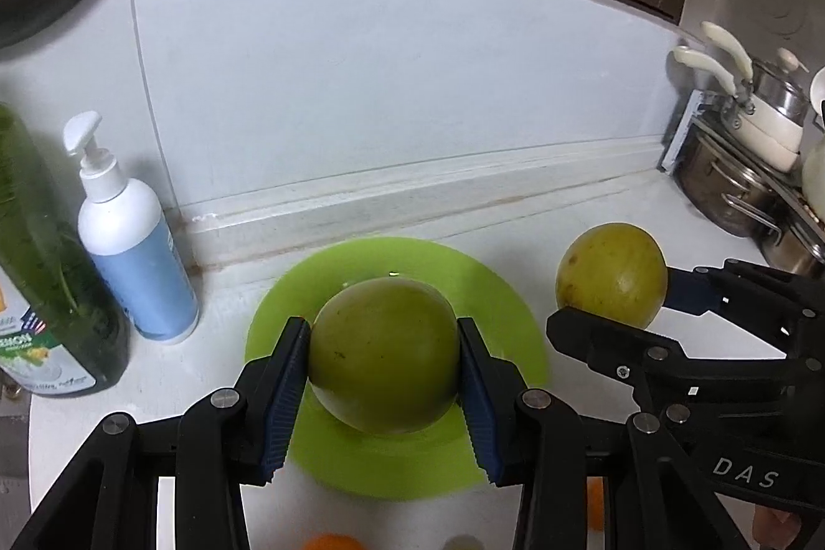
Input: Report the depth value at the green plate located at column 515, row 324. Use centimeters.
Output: 28.7 centimeters from the camera.
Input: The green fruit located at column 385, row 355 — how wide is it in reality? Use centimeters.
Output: Maybe 4.2 centimeters.
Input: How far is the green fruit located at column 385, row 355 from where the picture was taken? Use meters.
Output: Roughly 0.094 meters from the viewpoint.
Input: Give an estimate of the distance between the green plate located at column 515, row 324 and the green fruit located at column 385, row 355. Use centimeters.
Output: About 22.6 centimeters, straight-line.
